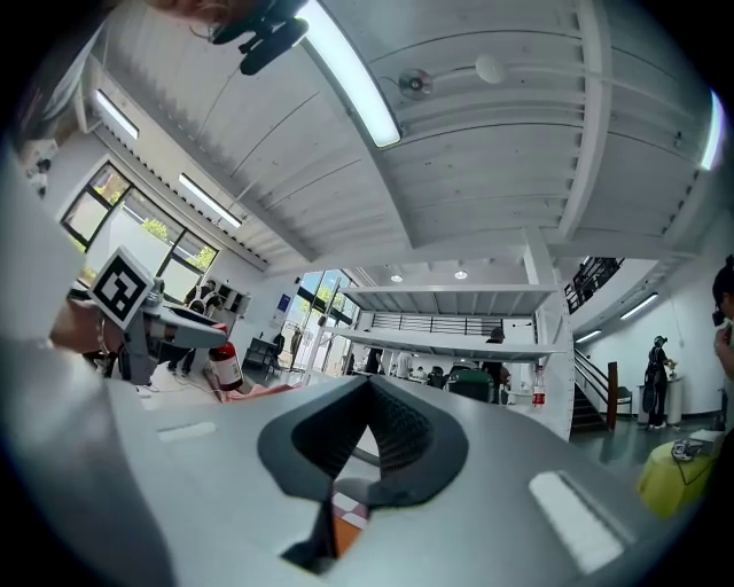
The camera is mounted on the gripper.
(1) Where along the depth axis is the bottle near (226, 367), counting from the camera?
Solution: 0.19 meters.
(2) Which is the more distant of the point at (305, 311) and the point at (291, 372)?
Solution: The point at (305, 311).
